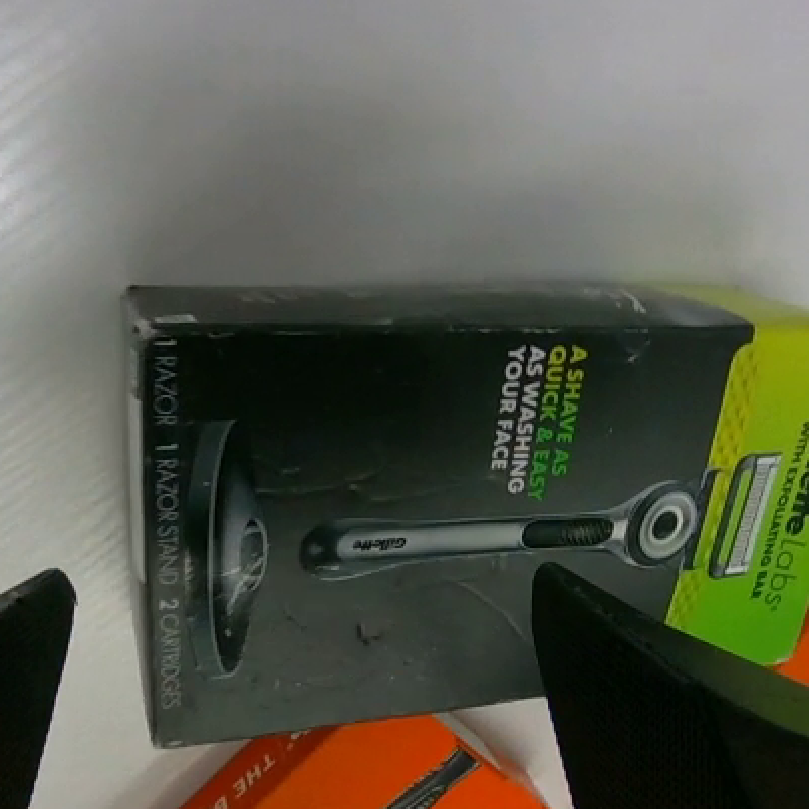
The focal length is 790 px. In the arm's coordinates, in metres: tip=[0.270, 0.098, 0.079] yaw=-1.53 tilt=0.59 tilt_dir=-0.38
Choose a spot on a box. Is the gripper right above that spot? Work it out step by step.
Box: at (364, 462)
Where the gripper would land: (272, 545)
Offset right in the picture ≈ 0.020 m
Offset up in the picture ≈ 0.016 m
Picture right, in the arm's axes = (cos(yaw), sin(yaw)) = (cos(-1.53), sin(-1.53)) = (0.041, -0.999)
Picture up, in the arm's axes = (-sin(yaw), cos(yaw)) = (0.999, 0.041)
Move = offset right × picture right + offset up × picture up = 0.020 × (0.041, -0.999) + 0.016 × (0.999, 0.041) = (0.017, -0.019) m
Target = tip + move = (0.270, 0.098) + (0.017, -0.019) = (0.287, 0.079) m
Length of the move = √(0.017² + (-0.019)²) = 0.025 m
Lined up (within 0.02 m)? 0.025 ≥ 0.02, so no
